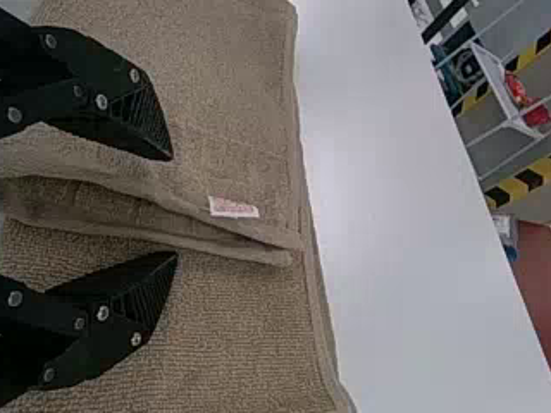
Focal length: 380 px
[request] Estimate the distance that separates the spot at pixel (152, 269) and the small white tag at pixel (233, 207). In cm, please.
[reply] 6.2
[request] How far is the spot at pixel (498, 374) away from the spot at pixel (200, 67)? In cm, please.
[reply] 32.7
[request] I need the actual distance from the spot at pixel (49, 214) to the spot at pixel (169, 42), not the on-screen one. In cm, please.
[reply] 14.9
